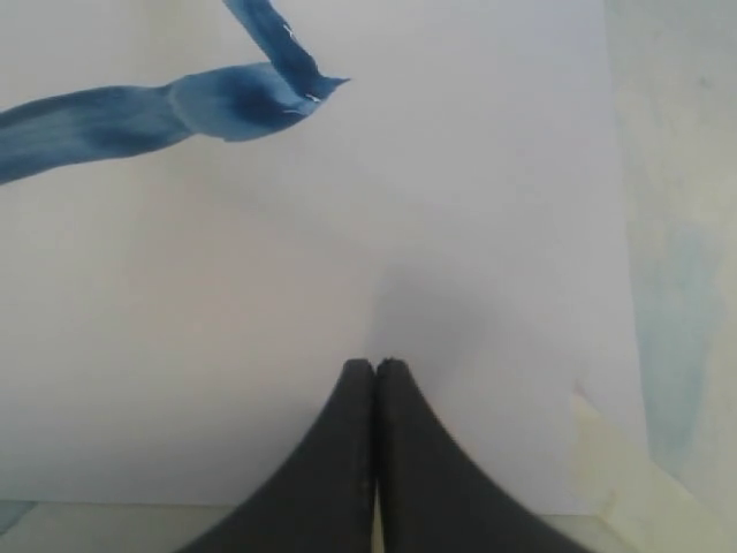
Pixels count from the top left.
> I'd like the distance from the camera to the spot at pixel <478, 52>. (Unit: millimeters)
173 millimeters
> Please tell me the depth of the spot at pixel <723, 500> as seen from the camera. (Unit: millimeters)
146 millimeters
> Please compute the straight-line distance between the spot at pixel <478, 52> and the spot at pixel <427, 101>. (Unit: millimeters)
26 millimeters
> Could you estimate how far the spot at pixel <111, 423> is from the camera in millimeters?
118 millimeters
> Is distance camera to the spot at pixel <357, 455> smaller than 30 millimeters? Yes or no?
no
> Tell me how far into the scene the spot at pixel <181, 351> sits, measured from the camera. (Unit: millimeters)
125 millimeters
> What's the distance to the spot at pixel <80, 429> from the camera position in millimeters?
116 millimeters
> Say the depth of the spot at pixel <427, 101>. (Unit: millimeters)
163 millimeters
